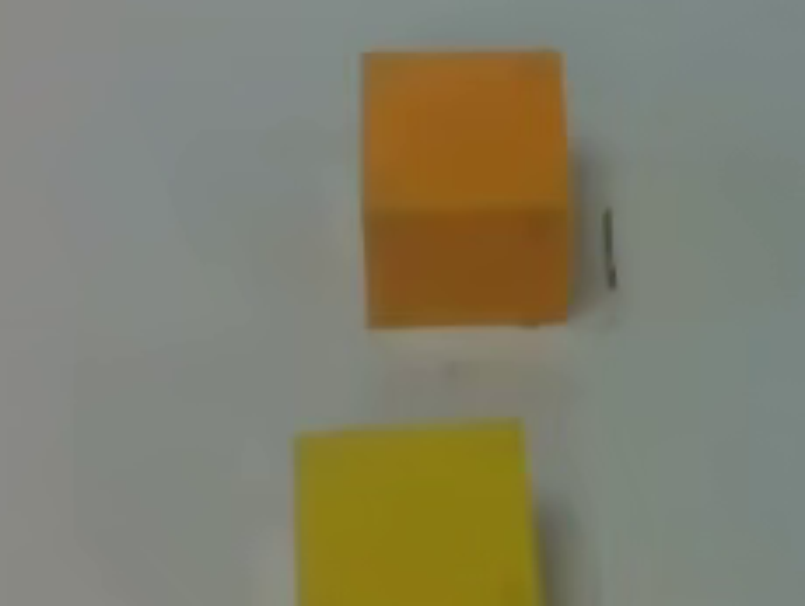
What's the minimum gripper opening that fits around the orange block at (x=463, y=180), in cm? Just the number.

3.9

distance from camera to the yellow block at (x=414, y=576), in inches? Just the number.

13.7

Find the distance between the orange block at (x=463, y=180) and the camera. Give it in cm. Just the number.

39.4

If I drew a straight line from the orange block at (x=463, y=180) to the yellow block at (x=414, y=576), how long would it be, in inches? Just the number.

3.2

